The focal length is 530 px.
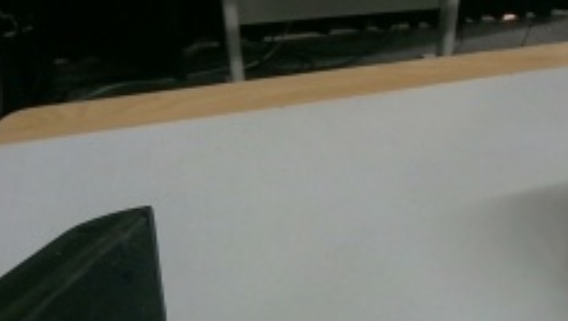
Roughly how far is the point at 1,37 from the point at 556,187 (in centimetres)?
138.9

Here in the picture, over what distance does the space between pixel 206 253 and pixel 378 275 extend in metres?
0.09

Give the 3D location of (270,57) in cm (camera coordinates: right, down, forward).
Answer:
(-4.3, -38.5, 208.6)

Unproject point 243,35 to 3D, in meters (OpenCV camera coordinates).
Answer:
(-0.142, -0.467, 2.106)

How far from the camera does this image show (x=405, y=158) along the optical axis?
1.094 ft

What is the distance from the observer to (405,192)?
30.2 centimetres

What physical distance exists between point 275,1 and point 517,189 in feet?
5.04

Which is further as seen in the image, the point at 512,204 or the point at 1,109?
the point at 1,109

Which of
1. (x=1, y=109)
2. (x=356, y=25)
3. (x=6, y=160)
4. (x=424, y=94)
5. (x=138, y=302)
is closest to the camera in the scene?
(x=138, y=302)

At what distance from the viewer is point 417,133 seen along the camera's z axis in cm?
35.9

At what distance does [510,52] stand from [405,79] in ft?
0.45

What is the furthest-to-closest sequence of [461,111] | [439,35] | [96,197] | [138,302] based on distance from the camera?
1. [439,35]
2. [461,111]
3. [96,197]
4. [138,302]

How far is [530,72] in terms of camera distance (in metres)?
0.44

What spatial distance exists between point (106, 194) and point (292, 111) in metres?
0.14

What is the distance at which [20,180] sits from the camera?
33.5 centimetres

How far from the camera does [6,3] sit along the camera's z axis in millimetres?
1814

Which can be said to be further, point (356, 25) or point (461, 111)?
point (356, 25)

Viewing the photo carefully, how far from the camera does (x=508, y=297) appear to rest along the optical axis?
0.23m

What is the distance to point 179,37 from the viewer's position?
5.552 ft

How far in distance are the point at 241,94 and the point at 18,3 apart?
1.63 metres

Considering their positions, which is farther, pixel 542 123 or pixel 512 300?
pixel 542 123

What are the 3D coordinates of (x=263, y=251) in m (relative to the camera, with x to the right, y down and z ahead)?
(-0.010, 0.045, 0.267)

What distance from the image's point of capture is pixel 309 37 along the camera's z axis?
87.41 inches
